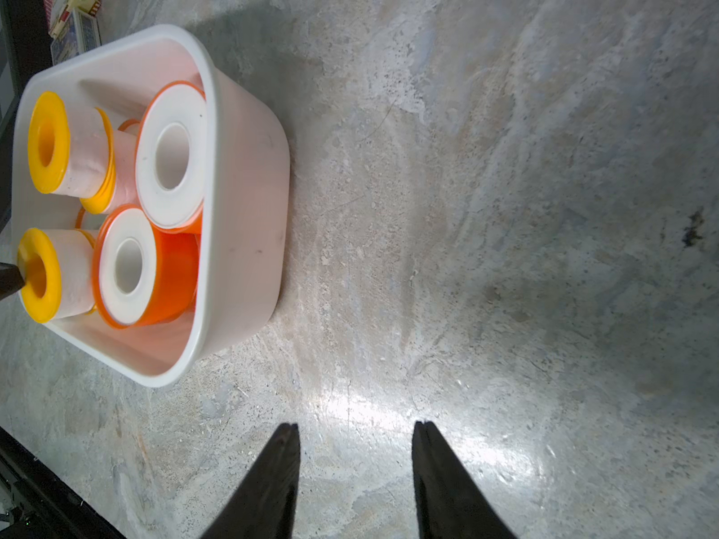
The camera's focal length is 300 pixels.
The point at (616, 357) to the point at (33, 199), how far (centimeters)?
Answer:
approximately 38.7cm
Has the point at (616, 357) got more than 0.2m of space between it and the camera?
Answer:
nope
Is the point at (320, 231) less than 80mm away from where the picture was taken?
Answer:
nope
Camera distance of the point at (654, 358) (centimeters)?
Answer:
approximately 11.3cm
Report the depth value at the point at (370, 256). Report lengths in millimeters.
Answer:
approximately 160mm
